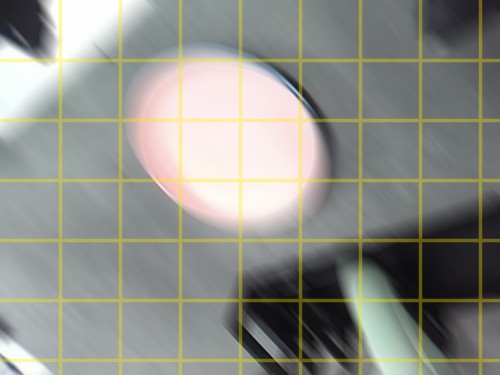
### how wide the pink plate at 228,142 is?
20.1 centimeters

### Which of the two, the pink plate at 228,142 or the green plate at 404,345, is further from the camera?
the pink plate

